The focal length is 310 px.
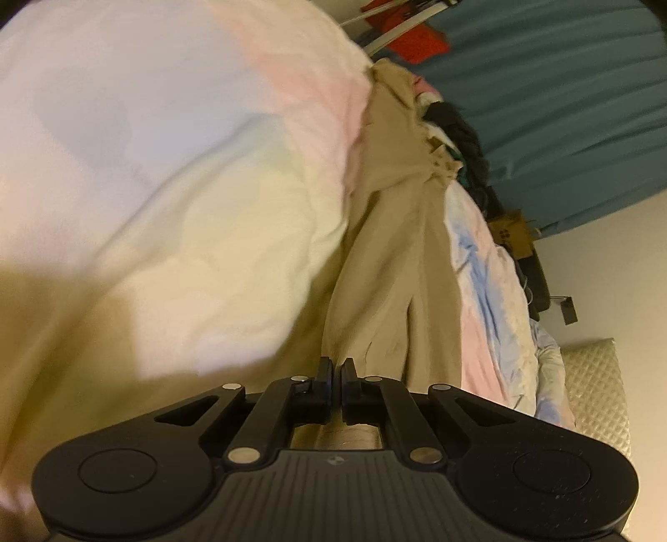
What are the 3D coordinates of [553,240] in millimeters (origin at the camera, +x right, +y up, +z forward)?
(1507, 348, 1724)

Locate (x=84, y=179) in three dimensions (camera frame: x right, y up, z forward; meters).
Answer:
(-0.138, 0.061, 0.118)

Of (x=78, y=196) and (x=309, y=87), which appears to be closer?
(x=78, y=196)

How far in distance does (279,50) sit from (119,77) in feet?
0.75

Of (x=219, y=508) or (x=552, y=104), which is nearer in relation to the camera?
(x=219, y=508)

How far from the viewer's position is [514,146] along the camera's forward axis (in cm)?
137.3

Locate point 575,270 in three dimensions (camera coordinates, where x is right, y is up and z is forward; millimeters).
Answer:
(1550, 128, 1548)

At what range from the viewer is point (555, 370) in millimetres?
1033

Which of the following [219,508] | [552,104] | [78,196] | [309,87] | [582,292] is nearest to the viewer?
[219,508]

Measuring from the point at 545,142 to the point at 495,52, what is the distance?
0.57 meters

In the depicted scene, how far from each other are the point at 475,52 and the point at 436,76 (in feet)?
0.87

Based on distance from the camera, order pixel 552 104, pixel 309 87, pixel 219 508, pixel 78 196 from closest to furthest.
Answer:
pixel 219 508 → pixel 78 196 → pixel 309 87 → pixel 552 104

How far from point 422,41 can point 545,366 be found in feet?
4.73

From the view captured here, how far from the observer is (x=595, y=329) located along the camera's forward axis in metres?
1.35

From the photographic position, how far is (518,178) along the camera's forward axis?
1.50m

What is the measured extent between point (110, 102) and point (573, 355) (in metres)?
2.06

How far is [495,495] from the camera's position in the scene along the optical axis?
1.70 inches

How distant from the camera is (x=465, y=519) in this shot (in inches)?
1.58

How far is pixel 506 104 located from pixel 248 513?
1.82 m

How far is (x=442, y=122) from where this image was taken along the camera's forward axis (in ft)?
3.76

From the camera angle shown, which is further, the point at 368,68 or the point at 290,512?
the point at 368,68

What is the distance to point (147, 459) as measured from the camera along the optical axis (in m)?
0.05

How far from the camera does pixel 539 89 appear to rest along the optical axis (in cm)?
109.0
